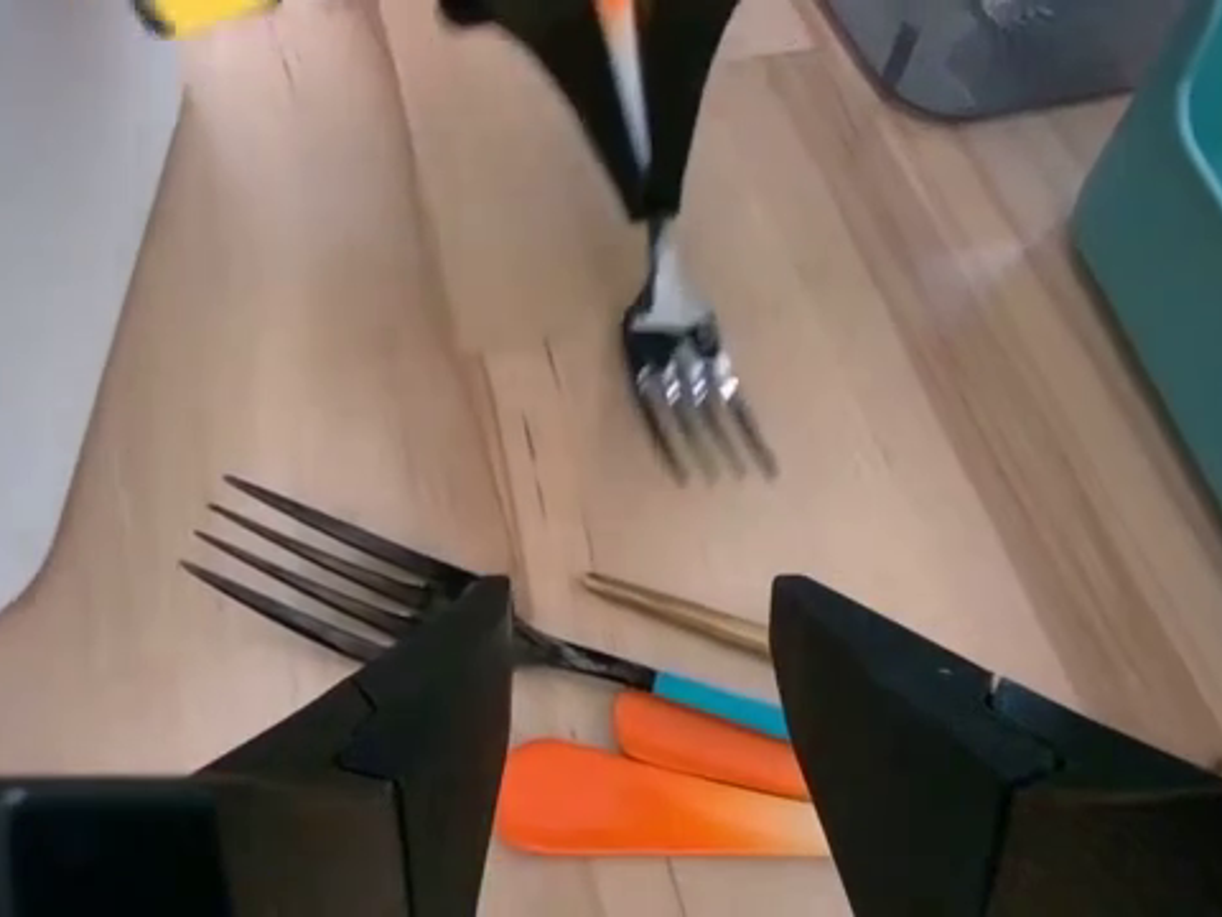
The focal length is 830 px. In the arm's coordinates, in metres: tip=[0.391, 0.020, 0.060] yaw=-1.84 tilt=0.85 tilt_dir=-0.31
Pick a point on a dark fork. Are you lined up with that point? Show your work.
Dark fork: at (426, 582)
Spot straight below the gripper: (616, 709)
Gap right in the picture ≈ -0.040 m
Gap up in the picture ≈ 0.026 m
Picture right, in the arm's axes = (cos(yaw), sin(yaw)) = (cos(-1.84), sin(-1.84)) = (-0.266, -0.964)
Picture up, in the arm's axes = (-sin(yaw), cos(yaw)) = (0.964, -0.266)
Move = gap right × picture right + gap up × picture up = -0.040 × (-0.266, -0.964) + 0.026 × (0.964, -0.266) = (0.036, 0.032) m
Target = tip + move = (0.391, 0.020) + (0.036, 0.032) = (0.427, 0.052) m
Length of the move = √(0.036² + 0.032²) = 0.048 m
Lined up (within 0.02 m)? 0.048 ≥ 0.02, so no
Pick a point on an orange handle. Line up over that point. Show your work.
Orange handle: at (681, 739)
Spot straight below the gripper: (616, 709)
Gap right in the picture ≈ 0.012 m
Gap up in the picture ≈ -0.006 m
Picture right, in the arm's axes = (cos(yaw), sin(yaw)) = (cos(-1.84), sin(-1.84)) = (-0.266, -0.964)
Picture up, in the arm's axes = (-sin(yaw), cos(yaw)) = (0.964, -0.266)
Move = gap right × picture right + gap up × picture up = 0.012 × (-0.266, -0.964) + (-0.006) × (0.964, -0.266) = (-0.009, -0.010) m
Target = tip + move = (0.391, 0.020) + (-0.009, -0.010) = (0.382, 0.010) m
Length of the move = √((-0.009)² + (-0.010)²) = 0.013 m
Lined up already (within 0.02 m)? 0.013 < 0.02, so yes
